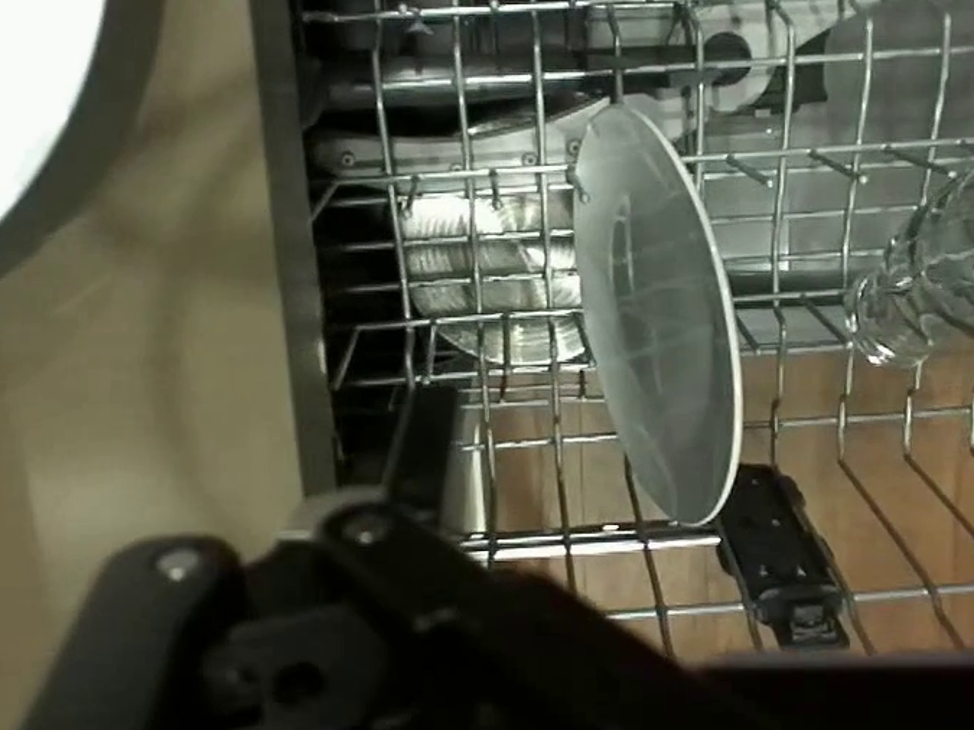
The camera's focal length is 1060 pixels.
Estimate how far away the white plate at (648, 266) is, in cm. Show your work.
Actual size ≈ 19.4 cm
Edges: (614, 105), (702, 523)
Size in the image = sqrt((702 - 614)^2 + (523 - 105)^2) = 427 px
Distance = focal length * actual size / size in the image = 1060 * 19.4 / 427 = 48.2 cm
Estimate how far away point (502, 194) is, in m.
0.592
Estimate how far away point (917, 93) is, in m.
0.587
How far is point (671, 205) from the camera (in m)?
0.457
